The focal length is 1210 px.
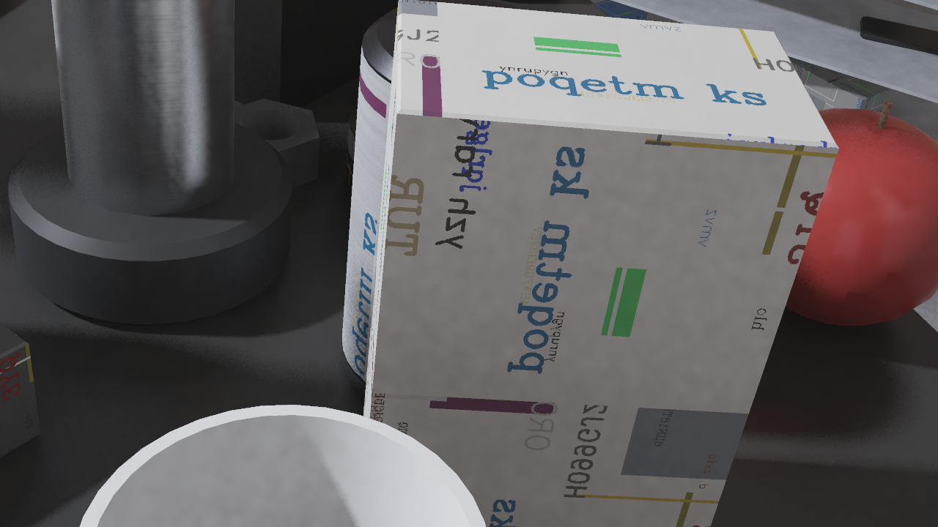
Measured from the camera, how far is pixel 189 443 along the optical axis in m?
0.237

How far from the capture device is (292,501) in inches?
10.05

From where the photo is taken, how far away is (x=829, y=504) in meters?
0.390

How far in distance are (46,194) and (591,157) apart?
0.232 metres

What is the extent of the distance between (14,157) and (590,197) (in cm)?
31.3

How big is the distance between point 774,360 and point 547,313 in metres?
0.184

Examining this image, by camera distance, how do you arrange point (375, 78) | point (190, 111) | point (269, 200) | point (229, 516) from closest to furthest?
point (229, 516) → point (375, 78) → point (190, 111) → point (269, 200)

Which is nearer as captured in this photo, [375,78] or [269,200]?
[375,78]

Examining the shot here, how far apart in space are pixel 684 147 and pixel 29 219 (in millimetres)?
245

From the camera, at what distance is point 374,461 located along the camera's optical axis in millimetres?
246

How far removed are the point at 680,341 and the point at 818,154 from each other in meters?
0.058

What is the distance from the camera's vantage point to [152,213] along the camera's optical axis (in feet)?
1.362

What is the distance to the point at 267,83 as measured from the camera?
0.538 m

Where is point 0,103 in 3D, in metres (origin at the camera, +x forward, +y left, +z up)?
(0.530, 0.205, 0.070)

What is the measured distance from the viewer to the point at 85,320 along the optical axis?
0.421m

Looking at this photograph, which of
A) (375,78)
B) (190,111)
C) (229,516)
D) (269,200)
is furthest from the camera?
(269,200)

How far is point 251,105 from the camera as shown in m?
0.513

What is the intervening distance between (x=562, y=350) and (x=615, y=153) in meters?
0.057

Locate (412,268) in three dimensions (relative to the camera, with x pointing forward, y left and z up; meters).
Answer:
(0.280, 0.013, -0.001)

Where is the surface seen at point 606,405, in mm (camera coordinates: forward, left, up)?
(308, -35, -36)

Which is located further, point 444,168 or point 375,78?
point 375,78

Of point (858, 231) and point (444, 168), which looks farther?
point (858, 231)

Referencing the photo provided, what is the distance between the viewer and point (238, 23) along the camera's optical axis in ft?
1.742
